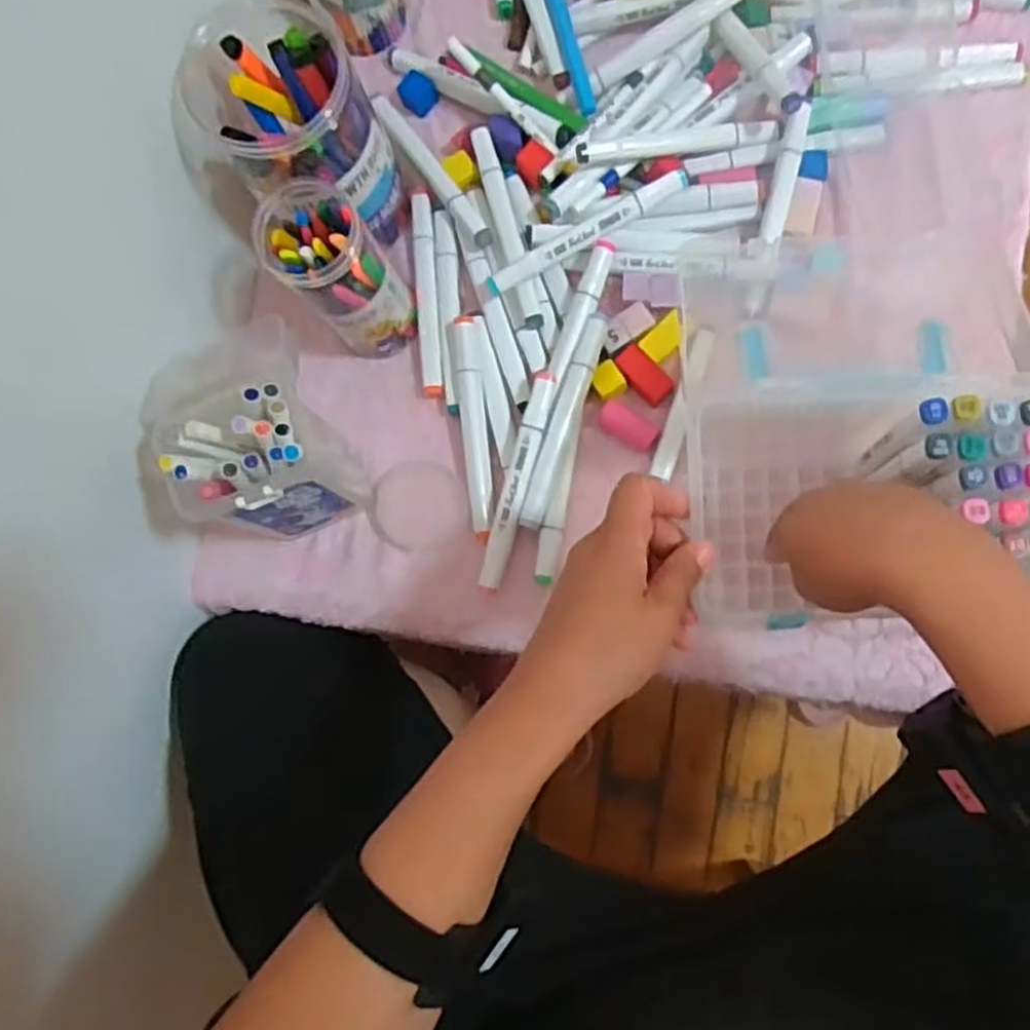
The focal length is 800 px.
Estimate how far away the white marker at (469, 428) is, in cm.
55.0
